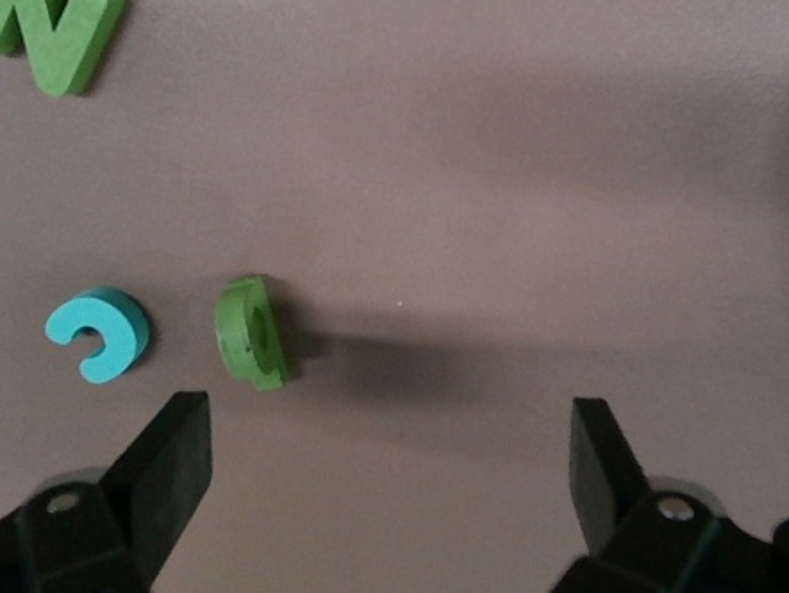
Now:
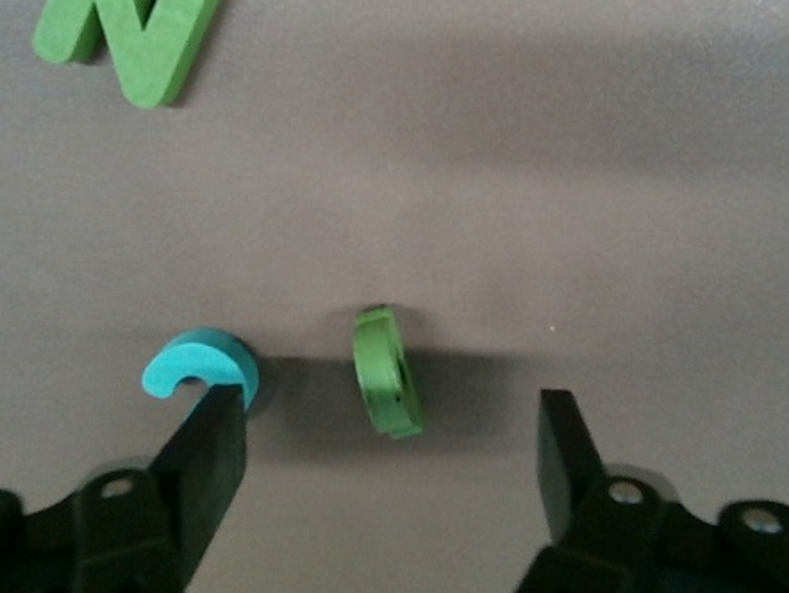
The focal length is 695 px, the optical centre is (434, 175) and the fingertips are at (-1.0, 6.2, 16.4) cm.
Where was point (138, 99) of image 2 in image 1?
[48, 88]
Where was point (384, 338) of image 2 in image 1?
[243, 302]
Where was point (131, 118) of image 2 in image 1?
[44, 104]
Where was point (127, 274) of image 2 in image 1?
[38, 236]
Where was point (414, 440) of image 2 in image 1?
[281, 393]
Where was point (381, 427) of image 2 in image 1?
[236, 374]
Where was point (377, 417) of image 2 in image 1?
[231, 364]
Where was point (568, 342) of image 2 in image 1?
[436, 318]
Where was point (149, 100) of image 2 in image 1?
[57, 90]
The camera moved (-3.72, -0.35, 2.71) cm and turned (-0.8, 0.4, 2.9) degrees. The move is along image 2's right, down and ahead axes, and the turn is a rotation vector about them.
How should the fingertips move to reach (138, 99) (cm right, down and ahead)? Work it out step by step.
In image 1: (48, 88)
Lens distortion: small
With the camera's turn undone = (48, 88) rotated by (0.8, -0.4, -2.9) degrees = (37, 98)
Parallax in x = 37 - 138 = -101 px
Pixels from centre = 37 - 434 = -397 px
Depth = (focal length * move right - pixels from centre * move ahead) / parallax = (695 * (-3.72) - (-397) * 2.71) / (-101) = (-2585.4 - (-1075.87)) / (-101) = -1509.53 / (-101) = 14.9 cm
Right of the camera = (x - centre x) * depth / focal length = (138 - 434) * 14.9 / 695 = -6.3 cm
Down from the camera = (y - centre y) * depth / focal length = (99 - 175) * 14.9 / 695 = -1.6 cm
Offset = (right, down, depth) - fingertips = (-6.3, -1.6, 14.9) - (-1.0, 6.2, 16.4) = (-5.3, -7.8, -1.5) cm
Is that point where the fingertips would close? no
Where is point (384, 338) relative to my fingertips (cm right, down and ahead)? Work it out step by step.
In image 1: (243, 302)
Lens distortion: small
With the camera's turn undone = (243, 302) rotated by (0.8, -0.4, -2.9) degrees = (245, 302)
Parallax in x = 245 - 384 = -139 px
Pixels from centre = 245 - 434 = -189 px
Depth = (focal length * move right - pixels from centre * move ahead) / parallax = (695 * (-3.72) - (-189) * 2.71) / (-139) = (-2585.4 - (-512.19)) / (-139) = -2073.21 / (-139) = 14.9 cm
Right of the camera = (x - centre x) * depth / focal length = (384 - 434) * 14.9 / 695 = -1.1 cm
Down from the camera = (y - centre y) * depth / focal length = (338 - 175) * 14.9 / 695 = 3.5 cm
Offset = (right, down, depth) - fingertips = (-1.1, 3.5, 14.9) - (-1.0, 6.2, 16.4) = (-0.1, -2.7, -1.5) cm
Is that point where the fingertips would close? no
